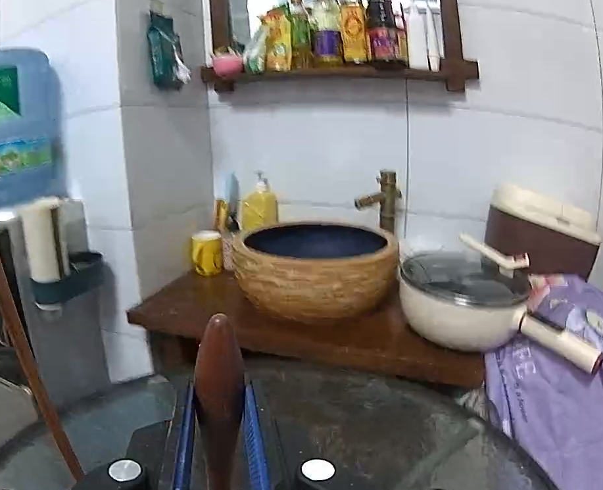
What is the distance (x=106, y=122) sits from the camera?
2.761 ft

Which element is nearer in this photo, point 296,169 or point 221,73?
point 221,73

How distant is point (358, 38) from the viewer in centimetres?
94.4

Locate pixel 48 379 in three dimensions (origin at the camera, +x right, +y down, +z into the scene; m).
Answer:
(-0.621, 0.330, 0.823)

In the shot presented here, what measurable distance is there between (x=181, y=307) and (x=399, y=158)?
0.697 meters

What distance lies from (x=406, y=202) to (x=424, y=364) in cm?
53.3

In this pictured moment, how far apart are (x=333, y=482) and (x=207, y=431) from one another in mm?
53

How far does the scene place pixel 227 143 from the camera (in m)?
1.212

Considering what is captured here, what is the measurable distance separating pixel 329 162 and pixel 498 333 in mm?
670

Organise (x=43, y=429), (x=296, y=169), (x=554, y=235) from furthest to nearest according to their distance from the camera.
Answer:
1. (x=296, y=169)
2. (x=554, y=235)
3. (x=43, y=429)

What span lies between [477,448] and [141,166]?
2.966ft

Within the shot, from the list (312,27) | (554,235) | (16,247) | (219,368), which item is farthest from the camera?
(312,27)

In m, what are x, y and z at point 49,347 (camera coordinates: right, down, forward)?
(-0.609, 0.245, 0.827)

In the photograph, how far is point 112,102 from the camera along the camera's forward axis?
0.824 metres

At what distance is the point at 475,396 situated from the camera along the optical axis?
67.2 centimetres

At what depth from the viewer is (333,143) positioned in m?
1.126

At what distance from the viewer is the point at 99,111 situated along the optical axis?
0.839m

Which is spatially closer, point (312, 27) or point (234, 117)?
point (312, 27)

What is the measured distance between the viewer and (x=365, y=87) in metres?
1.058

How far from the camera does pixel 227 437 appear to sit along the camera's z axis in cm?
11.1

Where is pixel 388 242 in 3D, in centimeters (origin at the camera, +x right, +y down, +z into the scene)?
(20.2, -0.9, 91.9)

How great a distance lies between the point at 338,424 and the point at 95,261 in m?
0.673

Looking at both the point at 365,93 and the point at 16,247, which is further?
the point at 365,93
